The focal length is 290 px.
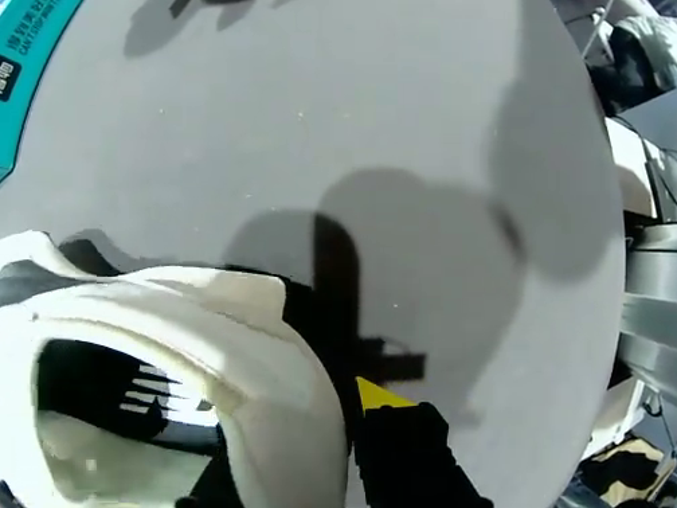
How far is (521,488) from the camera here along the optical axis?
0.479 ft

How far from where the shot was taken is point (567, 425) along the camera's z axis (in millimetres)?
146

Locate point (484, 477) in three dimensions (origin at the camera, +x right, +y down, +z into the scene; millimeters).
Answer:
(113, 170, 147)

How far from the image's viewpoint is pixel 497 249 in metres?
0.15

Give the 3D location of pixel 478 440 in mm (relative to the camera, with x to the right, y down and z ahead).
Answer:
(97, 126, 147)

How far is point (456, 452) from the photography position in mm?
147

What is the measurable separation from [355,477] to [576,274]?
0.682 ft

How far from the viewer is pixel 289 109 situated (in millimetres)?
147

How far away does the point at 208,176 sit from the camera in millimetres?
148

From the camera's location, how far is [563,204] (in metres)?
0.14

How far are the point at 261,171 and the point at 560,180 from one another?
19.2 cm

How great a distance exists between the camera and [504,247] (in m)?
0.15

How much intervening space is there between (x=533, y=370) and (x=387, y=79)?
0.684 ft

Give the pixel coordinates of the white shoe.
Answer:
(192, 356)

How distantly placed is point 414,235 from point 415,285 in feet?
0.09
